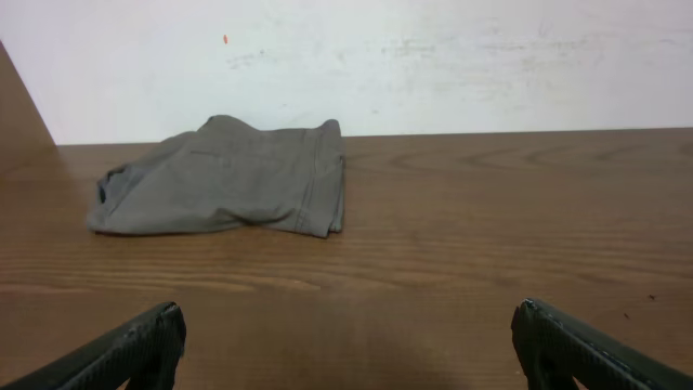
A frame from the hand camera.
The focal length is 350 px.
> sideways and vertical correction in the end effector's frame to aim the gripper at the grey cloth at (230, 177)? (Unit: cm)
left 14.9, down 10.0
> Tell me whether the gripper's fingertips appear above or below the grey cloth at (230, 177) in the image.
below
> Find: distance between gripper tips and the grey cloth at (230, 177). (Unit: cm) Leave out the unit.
38.0
